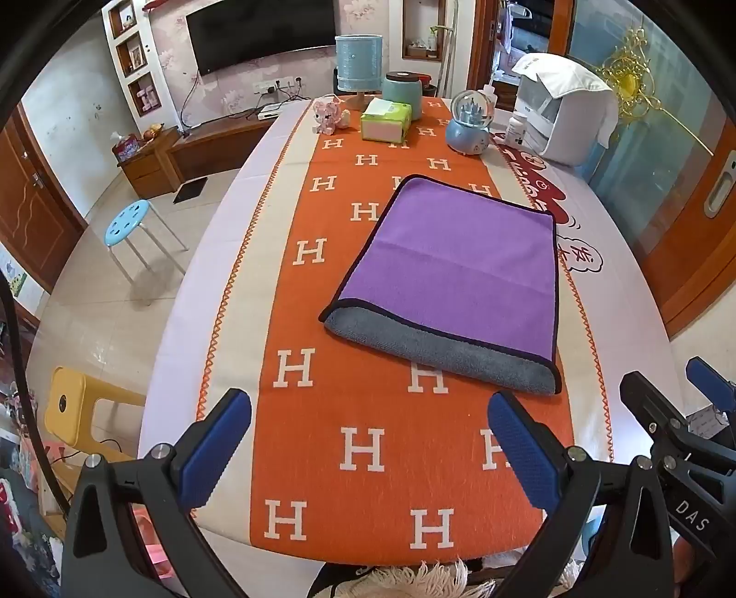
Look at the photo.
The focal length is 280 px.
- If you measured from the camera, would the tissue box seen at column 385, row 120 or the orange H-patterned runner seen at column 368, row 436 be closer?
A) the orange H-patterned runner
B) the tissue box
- A)
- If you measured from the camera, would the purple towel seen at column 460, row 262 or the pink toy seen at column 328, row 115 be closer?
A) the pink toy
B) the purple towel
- B)
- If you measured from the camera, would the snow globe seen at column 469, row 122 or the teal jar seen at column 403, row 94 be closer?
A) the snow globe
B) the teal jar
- A)
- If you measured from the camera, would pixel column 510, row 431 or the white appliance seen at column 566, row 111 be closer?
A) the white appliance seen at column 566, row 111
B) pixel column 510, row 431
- B)
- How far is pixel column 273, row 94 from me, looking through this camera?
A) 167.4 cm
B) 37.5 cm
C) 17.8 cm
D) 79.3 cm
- A)
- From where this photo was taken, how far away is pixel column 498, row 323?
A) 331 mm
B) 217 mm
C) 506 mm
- A)
